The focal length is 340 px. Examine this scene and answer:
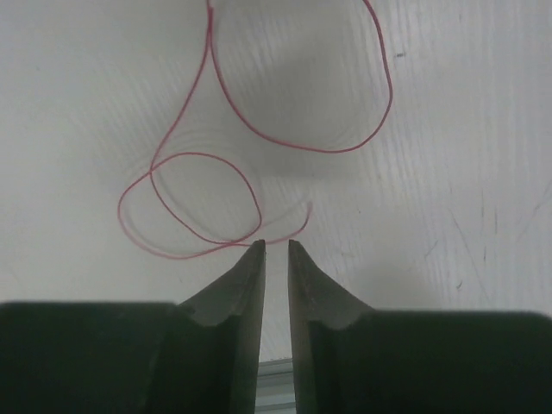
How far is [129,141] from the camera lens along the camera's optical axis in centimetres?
19.4

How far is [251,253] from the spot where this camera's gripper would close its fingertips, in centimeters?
2.5

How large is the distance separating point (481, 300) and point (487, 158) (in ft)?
0.318

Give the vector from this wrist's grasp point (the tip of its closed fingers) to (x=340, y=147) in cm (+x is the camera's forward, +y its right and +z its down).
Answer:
(2.8, 3.5, -4.9)

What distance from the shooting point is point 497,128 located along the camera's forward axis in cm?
16.4

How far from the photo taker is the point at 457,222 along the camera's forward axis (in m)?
0.191

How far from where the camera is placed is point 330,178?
18.6cm

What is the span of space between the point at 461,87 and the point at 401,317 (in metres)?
0.161

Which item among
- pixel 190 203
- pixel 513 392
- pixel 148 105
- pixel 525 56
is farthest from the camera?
pixel 190 203

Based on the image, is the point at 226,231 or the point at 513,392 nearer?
the point at 513,392

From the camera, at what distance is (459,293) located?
21.3cm

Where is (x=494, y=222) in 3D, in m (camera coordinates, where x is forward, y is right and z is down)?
(0.188, 0.122, 0.009)

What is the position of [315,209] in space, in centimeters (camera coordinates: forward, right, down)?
(19.7, 2.2, 0.1)

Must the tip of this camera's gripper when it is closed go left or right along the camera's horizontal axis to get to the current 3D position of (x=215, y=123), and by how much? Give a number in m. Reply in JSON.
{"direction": "left", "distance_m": 0.032}

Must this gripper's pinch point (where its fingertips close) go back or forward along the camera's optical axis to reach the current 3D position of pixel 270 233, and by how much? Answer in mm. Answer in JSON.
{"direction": "forward", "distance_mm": 61}

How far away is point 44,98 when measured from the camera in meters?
0.188

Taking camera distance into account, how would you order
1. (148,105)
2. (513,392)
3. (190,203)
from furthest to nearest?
(190,203)
(148,105)
(513,392)

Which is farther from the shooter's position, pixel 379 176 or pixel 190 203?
pixel 190 203

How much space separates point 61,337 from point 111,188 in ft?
0.653

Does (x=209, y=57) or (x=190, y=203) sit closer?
(x=209, y=57)

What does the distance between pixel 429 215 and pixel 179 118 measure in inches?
5.86

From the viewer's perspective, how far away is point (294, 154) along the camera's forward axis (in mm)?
183

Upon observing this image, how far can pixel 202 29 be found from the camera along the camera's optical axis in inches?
6.31

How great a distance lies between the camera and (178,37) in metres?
0.163

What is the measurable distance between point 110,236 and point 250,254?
0.149m

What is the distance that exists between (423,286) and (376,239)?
0.163ft

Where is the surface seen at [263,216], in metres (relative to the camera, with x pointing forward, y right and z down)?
(0.205, -0.008, 0.006)
